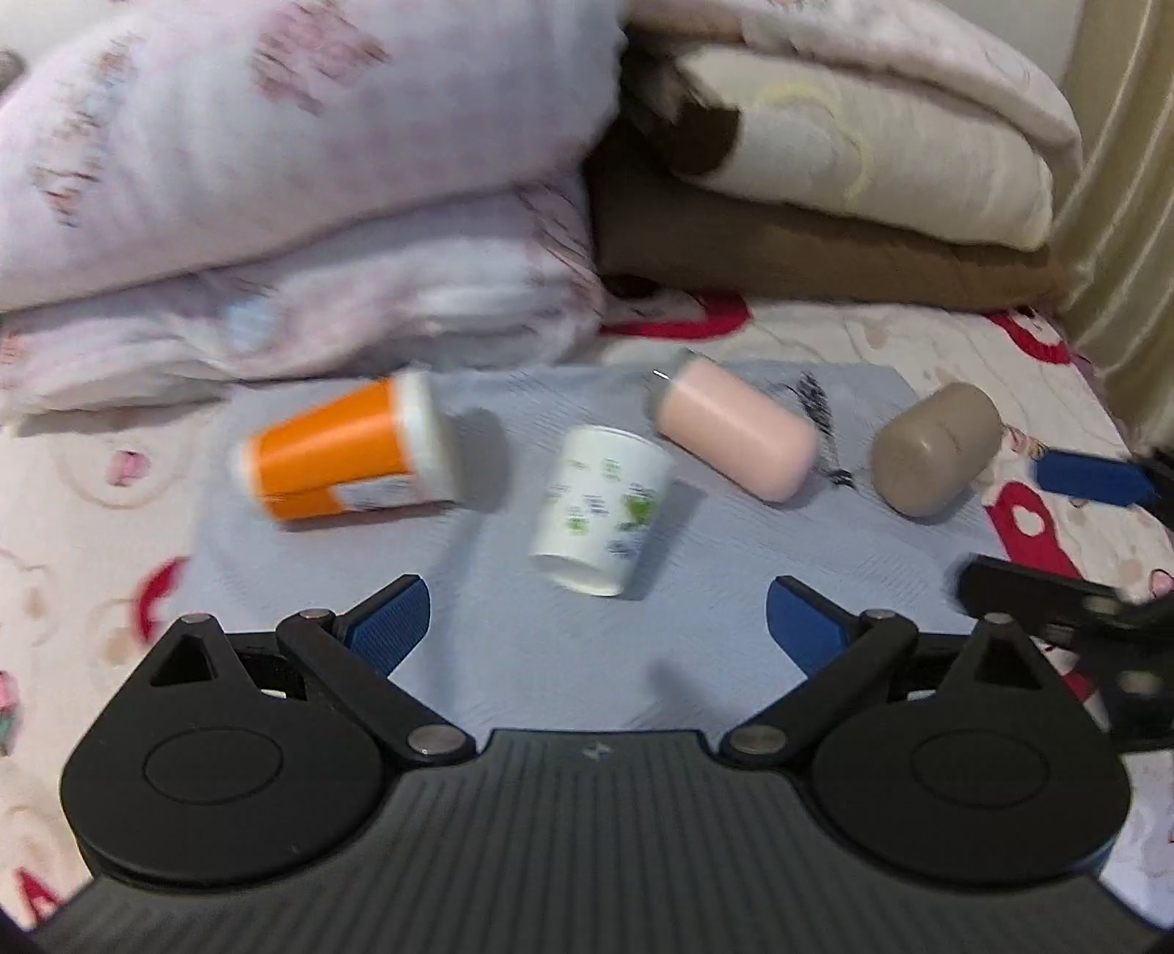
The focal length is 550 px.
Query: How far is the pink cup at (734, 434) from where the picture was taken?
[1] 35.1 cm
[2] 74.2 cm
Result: [1]
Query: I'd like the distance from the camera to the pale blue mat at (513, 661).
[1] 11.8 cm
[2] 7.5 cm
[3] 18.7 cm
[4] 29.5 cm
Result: [4]
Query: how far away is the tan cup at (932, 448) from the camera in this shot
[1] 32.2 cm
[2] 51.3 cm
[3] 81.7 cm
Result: [1]
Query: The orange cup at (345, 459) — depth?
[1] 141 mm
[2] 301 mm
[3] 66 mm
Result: [2]
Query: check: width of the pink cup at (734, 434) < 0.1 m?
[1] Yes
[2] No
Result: [1]
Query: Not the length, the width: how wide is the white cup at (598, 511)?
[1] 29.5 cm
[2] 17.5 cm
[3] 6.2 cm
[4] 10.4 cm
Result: [3]
